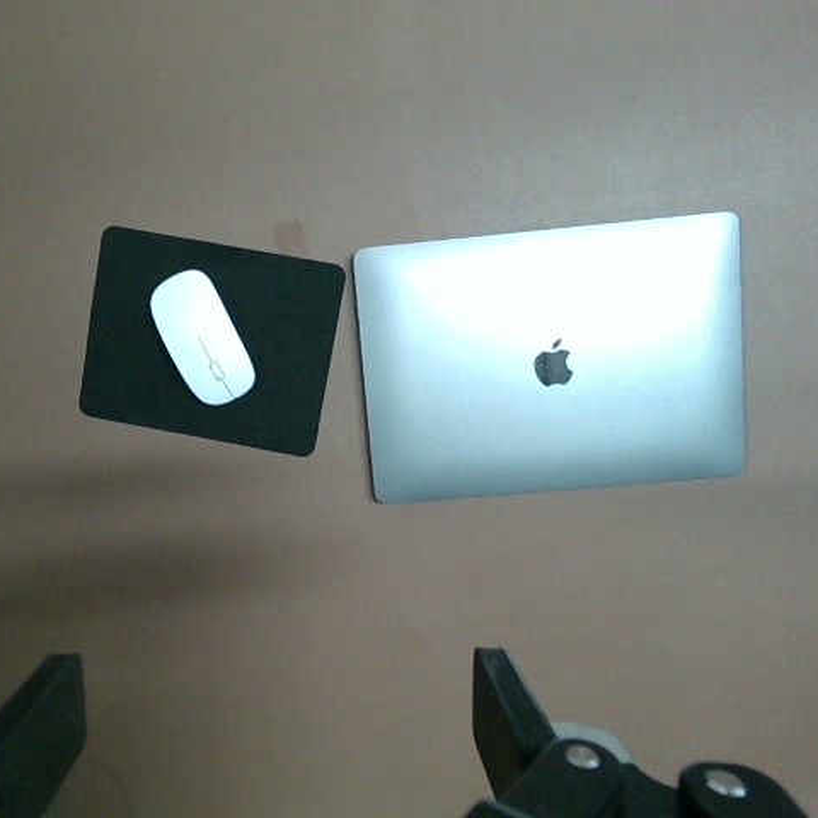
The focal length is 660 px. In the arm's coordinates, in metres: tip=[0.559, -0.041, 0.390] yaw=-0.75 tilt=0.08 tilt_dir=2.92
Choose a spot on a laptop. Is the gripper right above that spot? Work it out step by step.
Laptop: pixel (570, 357)
Spot straight below the gripper: (346, 428)
Gap right in the image ≈ 0.181 m
Gap up in the image ≈ 0.058 m
Image right, in the arm's axes = (cos(yaw), sin(yaw)) = (cos(-0.75), sin(-0.75)) = (0.732, -0.682)
Image up, in the arm's axes = (-sin(yaw), cos(yaw)) = (0.682, 0.732)
Move = gap right * image right + gap up * image up = 0.181 * (0.732, -0.682) + 0.058 * (0.682, 0.732) = (0.172, -0.081) m
New position = tip + move = (0.559, -0.041) + (0.172, -0.081) = (0.731, -0.122) m
Distance to move = sqrt(0.172^2 + (-0.081)^2) = 0.190 m
Lined up (within 0.02 m)? 0.190 >= 0.02, so no
